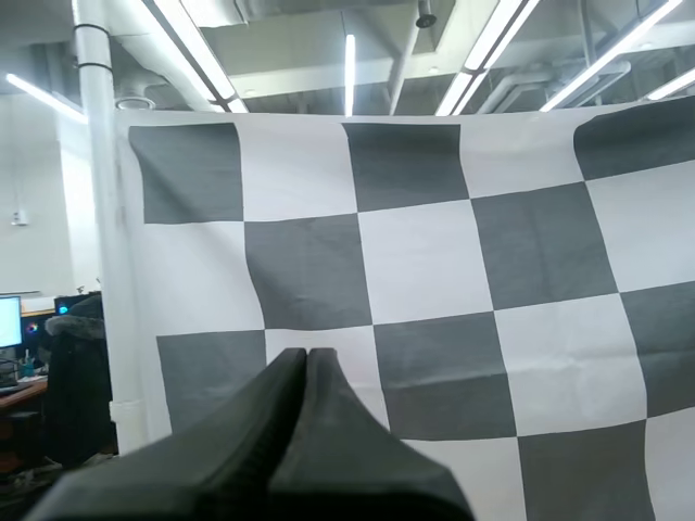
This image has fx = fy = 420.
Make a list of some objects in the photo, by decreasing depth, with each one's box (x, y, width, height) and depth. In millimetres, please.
1. fluorescent ceiling light: [5, 74, 83, 50], 3269 mm
2. fluorescent ceiling light: [228, 98, 21, 15], 3238 mm
3. fluorescent ceiling light: [540, 0, 143, 112], 3223 mm
4. computer monitor: [0, 296, 22, 52], 3186 mm
5. fluorescent ceiling light: [435, 73, 37, 43], 3176 mm
6. fluorescent ceiling light: [344, 35, 12, 82], 3129 mm
7. fluorescent ceiling light: [465, 0, 57, 71], 2770 mm
8. black jacket: [45, 294, 70, 173], 2566 mm
9. fluorescent ceiling light: [155, 0, 81, 99], 2227 mm
10. white pipe stand: [73, 0, 75, 454], 582 mm
11. checkered fabric banner: [119, 98, 576, 423], 545 mm

